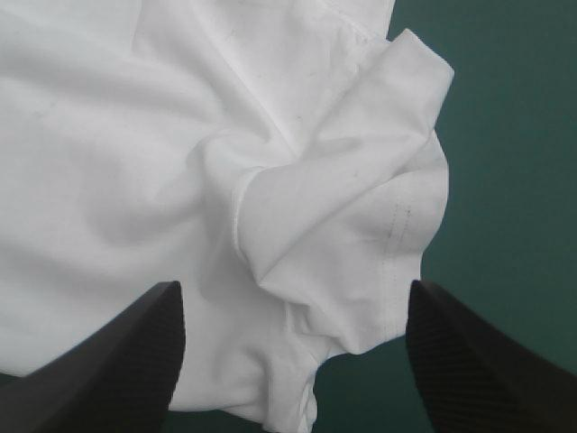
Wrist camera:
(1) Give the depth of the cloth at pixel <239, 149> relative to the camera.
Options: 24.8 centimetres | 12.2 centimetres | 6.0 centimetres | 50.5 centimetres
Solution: 24.8 centimetres
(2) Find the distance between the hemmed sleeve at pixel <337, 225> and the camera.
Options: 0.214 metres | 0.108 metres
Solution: 0.214 metres
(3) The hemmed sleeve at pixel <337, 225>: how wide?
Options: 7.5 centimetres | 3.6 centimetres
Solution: 7.5 centimetres
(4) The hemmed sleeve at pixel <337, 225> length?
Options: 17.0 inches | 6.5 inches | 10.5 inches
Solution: 6.5 inches
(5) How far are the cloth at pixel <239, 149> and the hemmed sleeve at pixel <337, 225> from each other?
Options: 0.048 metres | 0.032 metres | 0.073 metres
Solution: 0.073 metres
